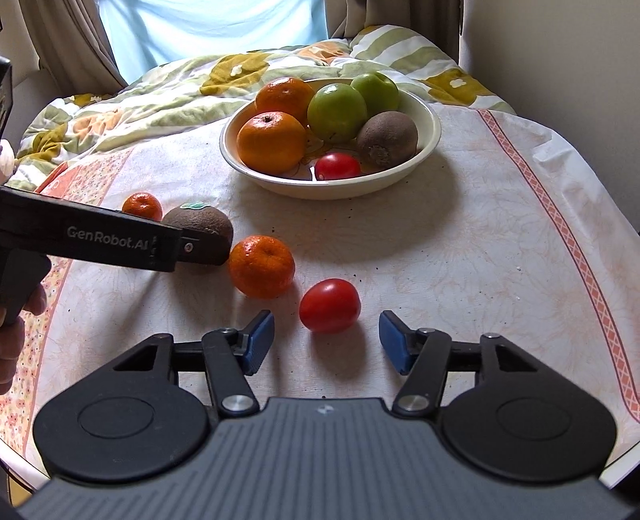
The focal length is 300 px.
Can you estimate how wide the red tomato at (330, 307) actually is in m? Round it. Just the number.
0.03

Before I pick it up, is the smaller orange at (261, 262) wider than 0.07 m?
No.

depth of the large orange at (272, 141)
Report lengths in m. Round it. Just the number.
0.22

